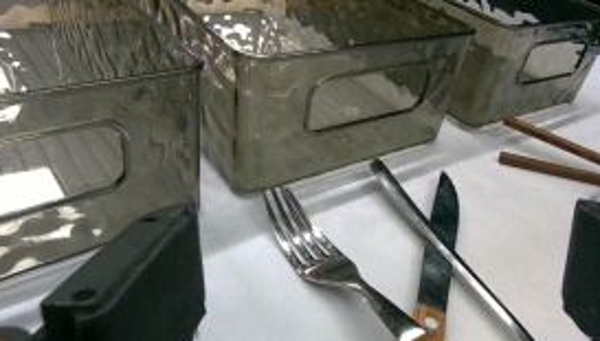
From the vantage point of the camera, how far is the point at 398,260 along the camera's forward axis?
8.77 inches

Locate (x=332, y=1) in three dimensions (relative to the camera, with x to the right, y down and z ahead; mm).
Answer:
(27, -135, 387)

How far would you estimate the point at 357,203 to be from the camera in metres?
0.256

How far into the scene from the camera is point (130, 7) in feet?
0.784

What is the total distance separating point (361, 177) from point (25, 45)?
0.260m

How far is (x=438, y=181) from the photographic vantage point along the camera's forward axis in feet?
0.921

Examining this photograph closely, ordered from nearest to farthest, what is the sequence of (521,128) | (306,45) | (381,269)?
(381,269)
(521,128)
(306,45)

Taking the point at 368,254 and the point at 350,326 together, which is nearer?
the point at 350,326

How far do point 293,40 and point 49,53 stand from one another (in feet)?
0.618

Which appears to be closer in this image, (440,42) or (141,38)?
(141,38)

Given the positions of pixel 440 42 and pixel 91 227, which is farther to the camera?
pixel 440 42

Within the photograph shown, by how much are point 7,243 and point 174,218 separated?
132mm

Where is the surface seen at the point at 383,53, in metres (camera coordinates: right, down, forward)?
(0.043, -0.058, 0.240)

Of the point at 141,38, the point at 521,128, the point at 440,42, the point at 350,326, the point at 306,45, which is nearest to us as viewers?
the point at 350,326

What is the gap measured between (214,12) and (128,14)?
231 millimetres

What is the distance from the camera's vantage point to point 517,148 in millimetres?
326

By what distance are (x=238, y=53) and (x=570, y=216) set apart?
20.9cm

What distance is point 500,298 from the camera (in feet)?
0.683

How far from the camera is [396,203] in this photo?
9.93 inches

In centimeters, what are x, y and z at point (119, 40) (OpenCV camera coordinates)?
(-9.4, -6.8, 26.4)

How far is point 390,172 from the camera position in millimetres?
262

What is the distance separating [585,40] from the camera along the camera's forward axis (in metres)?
0.351

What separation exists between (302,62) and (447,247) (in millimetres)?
110
